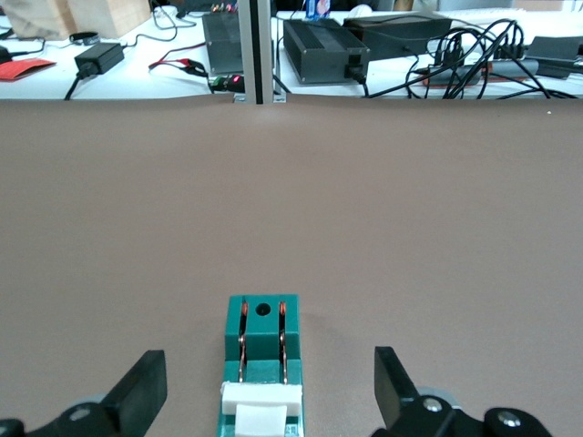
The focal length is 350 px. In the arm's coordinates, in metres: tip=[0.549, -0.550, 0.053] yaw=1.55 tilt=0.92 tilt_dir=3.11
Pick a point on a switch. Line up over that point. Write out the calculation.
Switch: at (262, 351)
Going straight down, the gripper lands at: (274, 382)
Error right in the picture: about -0.007 m
Error up in the picture: about 0.016 m
Picture right, in the arm's axes = (cos(yaw), sin(yaw)) = (cos(1.55), sin(1.55)) = (0.021, 1.000)
Picture up, in the arm's axes = (-sin(yaw), cos(yaw)) = (-1.000, 0.021)
Move = error right * picture right + error up * picture up = -0.007 * (0.021, 1.000) + 0.016 * (-1.000, 0.021) = (-0.016, -0.007) m
Goal = tip + move = (0.549, -0.550) + (-0.016, -0.007) = (0.533, -0.557) m
Length of the move = sqrt((-0.016)^2 + (-0.007)^2) = 0.017 m
Already lined up (within 0.02 m)? 0.017 < 0.02, so yes
